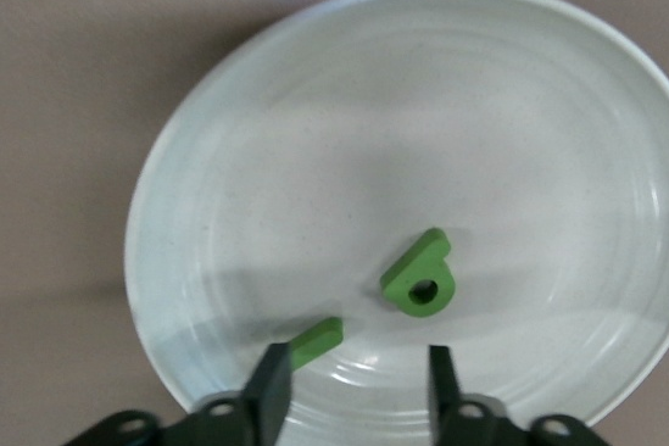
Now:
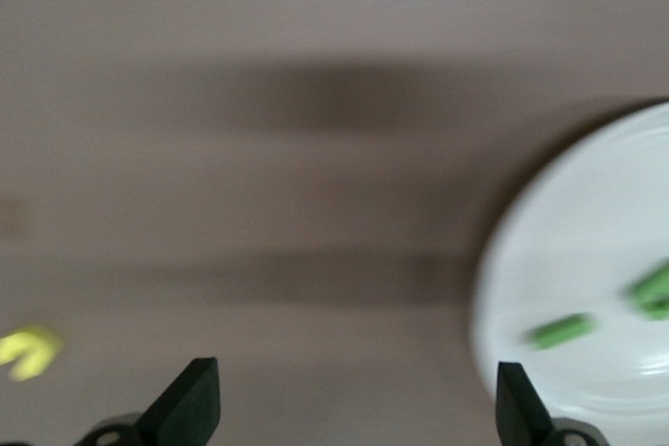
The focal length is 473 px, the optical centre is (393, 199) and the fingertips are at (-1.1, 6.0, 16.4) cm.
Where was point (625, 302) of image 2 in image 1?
[378, 298]
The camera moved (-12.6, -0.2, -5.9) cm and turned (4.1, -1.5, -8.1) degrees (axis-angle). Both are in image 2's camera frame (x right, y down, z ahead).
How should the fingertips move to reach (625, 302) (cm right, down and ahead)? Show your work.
Same point in image 1: (378, 298)
Lens distortion: small
Corrected for the turn = (378, 298) rotated by (-4.1, 1.5, 8.1) degrees = (374, 331)
Parallax in x = 374 - 625 = -251 px
Pixels from centre = 374 - 393 = -19 px
Depth = (focal length · move right - pixels from centre · move ahead) / parallax = (473 · (-12.6) - (-19) · (-5.9)) / (-251) = (-5959.8 - 112.1) / (-251) = -6071.9 / (-251) = 24.2 cm
Right of the camera = (x - centre x) · depth / focal length = (625 - 393) · 24.2 / 473 = 11.9 cm
Down from the camera = (y - centre y) · depth / focal length = (302 - 199) · 24.2 / 473 = 5.3 cm
Offset = (right, down, depth) - fingertips = (11.9, 5.3, 24.2) - (-1.1, 6.0, 16.4) = (13.0, -0.7, 7.8) cm
Between the fingers? no
